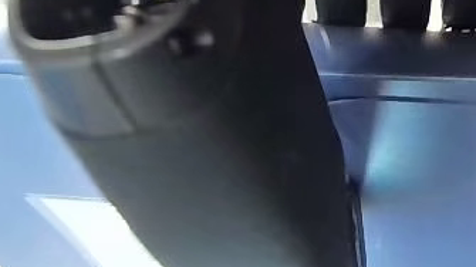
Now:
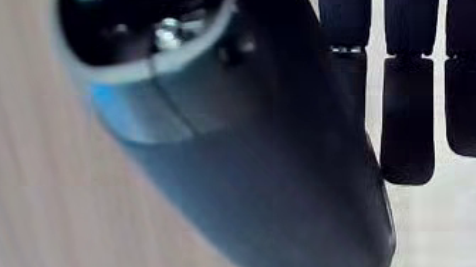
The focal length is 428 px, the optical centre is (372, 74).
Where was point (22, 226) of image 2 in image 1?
out of view
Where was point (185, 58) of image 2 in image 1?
moved
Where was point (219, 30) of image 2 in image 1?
moved
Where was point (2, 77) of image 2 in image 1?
out of view
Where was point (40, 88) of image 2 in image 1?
out of view
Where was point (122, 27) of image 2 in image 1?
on the gripper
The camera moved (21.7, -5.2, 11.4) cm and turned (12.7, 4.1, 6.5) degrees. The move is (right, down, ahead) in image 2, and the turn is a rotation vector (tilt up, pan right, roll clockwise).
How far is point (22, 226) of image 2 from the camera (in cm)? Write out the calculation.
Match in image 1: out of view, so can't triangulate
Depth by eye ≈ 19.7 cm
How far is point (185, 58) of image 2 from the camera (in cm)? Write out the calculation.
Match in image 1: it moved, so can't triangulate
Depth by eye ≈ 5.0 cm
